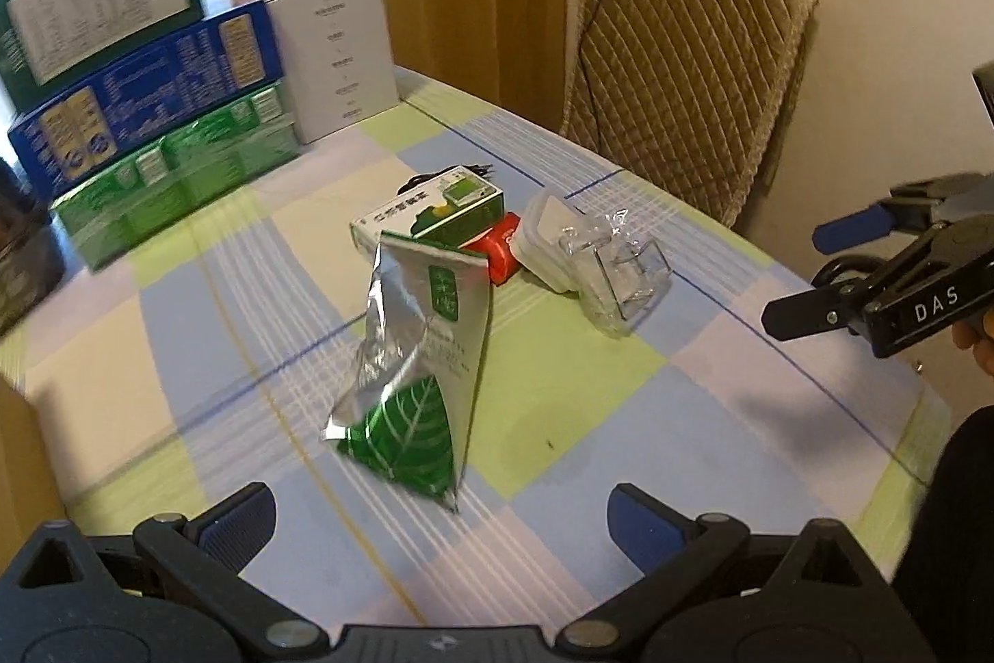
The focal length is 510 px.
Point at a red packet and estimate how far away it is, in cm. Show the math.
Pixel: (492, 243)
Edges: (489, 230), (519, 267)
Span in the image = sqrt((519 - 489)^2 + (267 - 230)^2) = 48 px
Actual span: about 3.7 cm
Depth = focal length * actual span / span in the image = 510 * 3.7 / 48 = 39.3 cm
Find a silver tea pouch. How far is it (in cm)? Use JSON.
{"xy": [401, 417], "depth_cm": 27.0}
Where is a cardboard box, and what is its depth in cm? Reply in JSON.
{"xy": [325, 12], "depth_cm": 43.0}
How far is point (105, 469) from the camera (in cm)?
30.4
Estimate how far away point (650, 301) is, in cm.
35.0
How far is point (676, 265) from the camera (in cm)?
37.1
